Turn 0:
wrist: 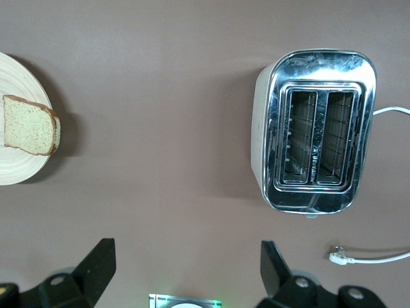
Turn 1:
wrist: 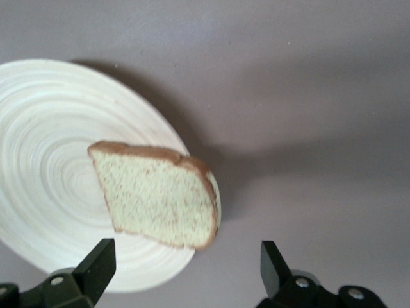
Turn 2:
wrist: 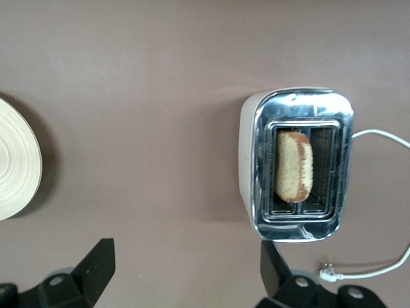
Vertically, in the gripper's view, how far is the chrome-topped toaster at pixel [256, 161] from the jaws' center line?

24 mm up

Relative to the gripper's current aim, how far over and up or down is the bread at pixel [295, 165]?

137 mm right, 23 mm up

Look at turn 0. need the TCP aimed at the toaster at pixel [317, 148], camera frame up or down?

up

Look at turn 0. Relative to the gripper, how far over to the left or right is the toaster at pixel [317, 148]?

180 mm right

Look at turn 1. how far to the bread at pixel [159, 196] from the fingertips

approximately 92 mm

